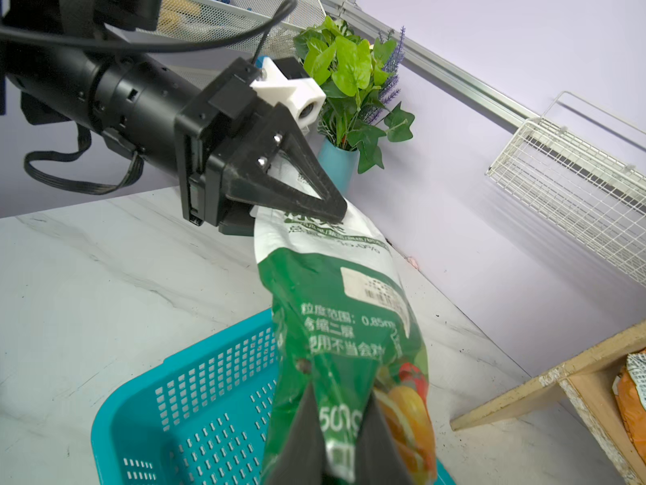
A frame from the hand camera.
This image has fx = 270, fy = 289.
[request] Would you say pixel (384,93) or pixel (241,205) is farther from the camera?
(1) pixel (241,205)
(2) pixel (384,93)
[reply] (2) pixel (384,93)
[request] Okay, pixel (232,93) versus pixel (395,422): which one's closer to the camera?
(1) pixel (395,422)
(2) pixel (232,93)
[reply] (1) pixel (395,422)
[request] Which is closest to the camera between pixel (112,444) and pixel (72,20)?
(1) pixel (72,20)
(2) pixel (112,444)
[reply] (1) pixel (72,20)
